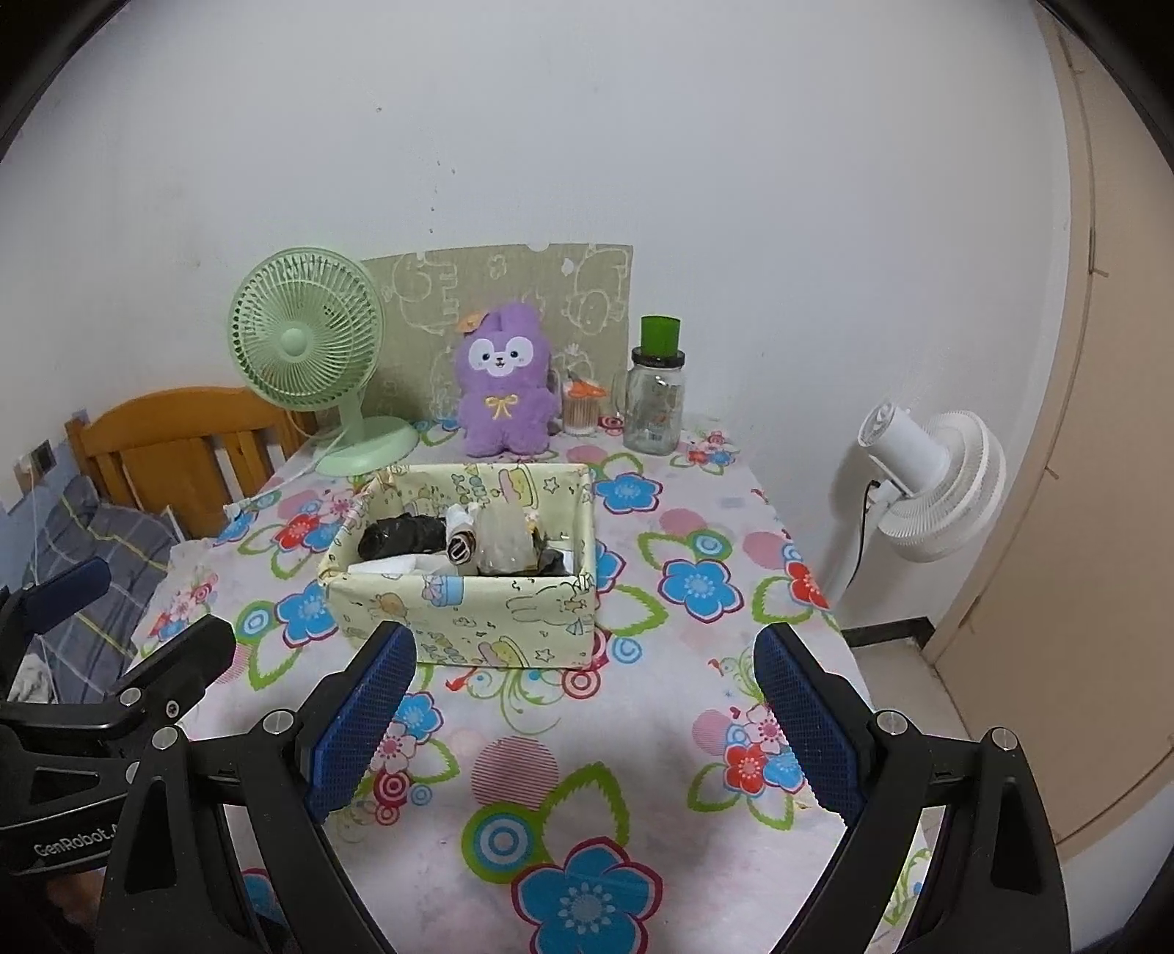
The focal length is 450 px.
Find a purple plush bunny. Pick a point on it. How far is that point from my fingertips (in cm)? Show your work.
Where the fingertips would meet: pixel (587, 627), depth ≈ 12.9 cm
Purple plush bunny: pixel (507, 405), depth ≈ 59.2 cm
Forward = object depth − fingertip depth = 59.2 − 12.9 = 46.3 cm
Right of the fingertips ≈ -10.4 cm
Down from the fingertips ≈ -16.7 cm
Total distance = √(forward² + right² + down²) = √(46.3² + (-10.4)² + (-16.7)²) = 50.3 cm
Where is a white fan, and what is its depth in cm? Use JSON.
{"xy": [943, 468], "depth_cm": 57.1}
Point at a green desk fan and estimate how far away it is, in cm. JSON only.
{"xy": [307, 312], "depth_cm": 41.7}
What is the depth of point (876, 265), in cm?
58.6
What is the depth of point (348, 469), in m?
0.580
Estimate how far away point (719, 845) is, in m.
0.212
